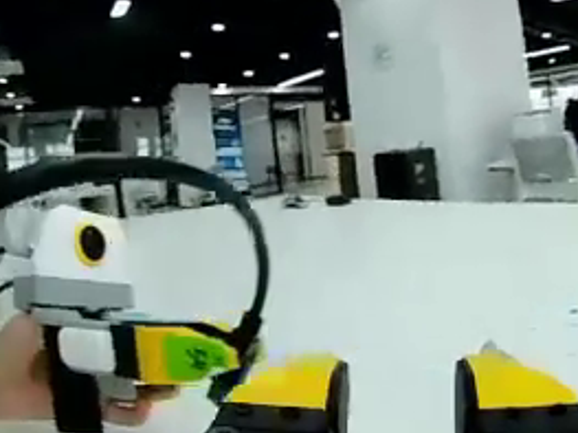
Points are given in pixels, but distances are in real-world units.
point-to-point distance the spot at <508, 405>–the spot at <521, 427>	0.9 cm
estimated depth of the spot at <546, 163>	223.3 cm
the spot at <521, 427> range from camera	6.8 cm
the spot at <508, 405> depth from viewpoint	7.7 cm
